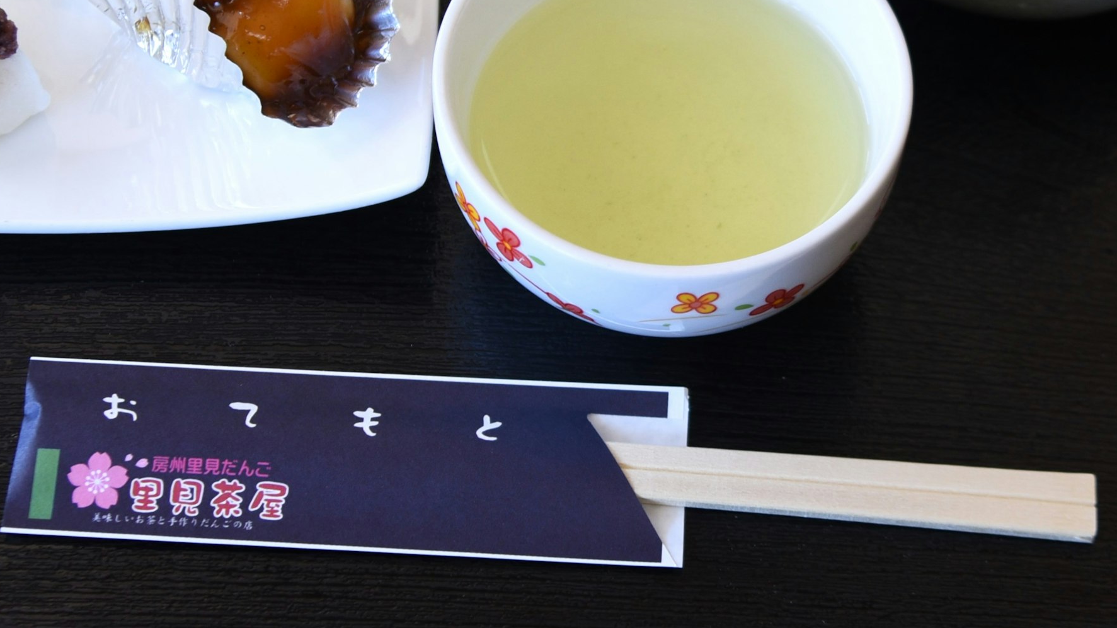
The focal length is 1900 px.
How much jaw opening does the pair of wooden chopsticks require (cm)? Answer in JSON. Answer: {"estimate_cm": 1.2}
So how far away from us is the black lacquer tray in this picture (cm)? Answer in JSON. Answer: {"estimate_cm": 39.9}
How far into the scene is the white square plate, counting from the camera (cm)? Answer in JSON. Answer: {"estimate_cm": 40.3}
